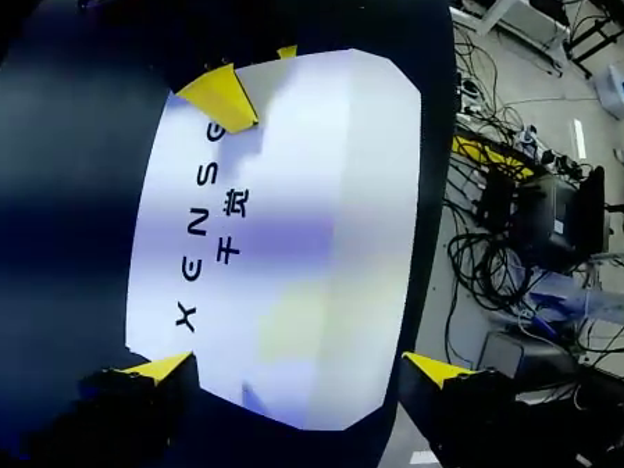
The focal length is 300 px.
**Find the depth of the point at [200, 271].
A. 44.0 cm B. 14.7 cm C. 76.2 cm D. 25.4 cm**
B

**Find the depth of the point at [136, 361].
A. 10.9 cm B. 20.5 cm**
B

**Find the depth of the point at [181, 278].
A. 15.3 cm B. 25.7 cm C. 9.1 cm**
A

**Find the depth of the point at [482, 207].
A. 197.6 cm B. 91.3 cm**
B

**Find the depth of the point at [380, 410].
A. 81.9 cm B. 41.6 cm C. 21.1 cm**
C

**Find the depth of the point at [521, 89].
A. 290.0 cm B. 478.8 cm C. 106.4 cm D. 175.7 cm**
C

